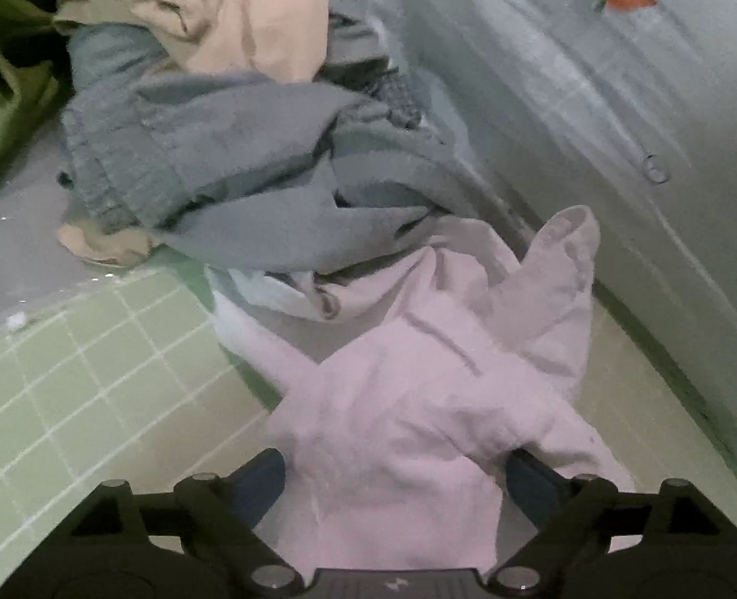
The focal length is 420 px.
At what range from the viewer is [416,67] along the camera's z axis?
1.725 feet

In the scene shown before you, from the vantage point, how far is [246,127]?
11.14 inches

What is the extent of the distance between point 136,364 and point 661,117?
1.575ft

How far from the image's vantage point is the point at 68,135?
246mm

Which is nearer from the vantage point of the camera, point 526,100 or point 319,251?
point 319,251

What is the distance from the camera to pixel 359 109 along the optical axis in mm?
310

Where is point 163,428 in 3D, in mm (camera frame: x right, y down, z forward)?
(-126, 74, 225)

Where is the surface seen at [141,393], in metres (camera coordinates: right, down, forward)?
(-0.145, 0.054, 0.234)

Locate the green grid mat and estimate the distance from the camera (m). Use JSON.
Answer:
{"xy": [63, 376], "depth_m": 0.220}

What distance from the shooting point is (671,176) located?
32.0 centimetres

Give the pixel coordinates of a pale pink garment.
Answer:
(407, 398)

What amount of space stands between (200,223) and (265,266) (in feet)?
0.239

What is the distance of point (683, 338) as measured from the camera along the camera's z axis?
1.247 ft

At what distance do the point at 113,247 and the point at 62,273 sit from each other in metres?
0.047

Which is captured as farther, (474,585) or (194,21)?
(194,21)

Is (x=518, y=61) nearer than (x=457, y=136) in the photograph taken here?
Yes

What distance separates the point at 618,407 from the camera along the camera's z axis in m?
0.365

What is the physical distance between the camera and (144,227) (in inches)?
11.50

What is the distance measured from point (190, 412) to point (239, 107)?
0.216 m
